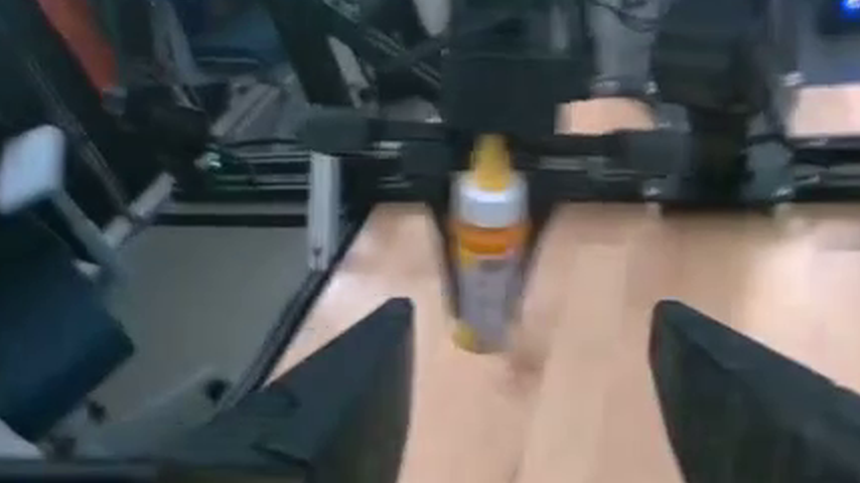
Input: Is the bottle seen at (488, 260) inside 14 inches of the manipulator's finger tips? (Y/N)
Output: Y
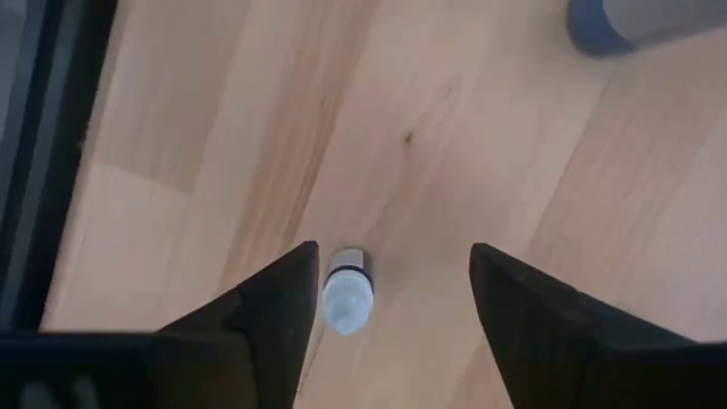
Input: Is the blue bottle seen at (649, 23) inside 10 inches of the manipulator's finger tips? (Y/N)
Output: Y
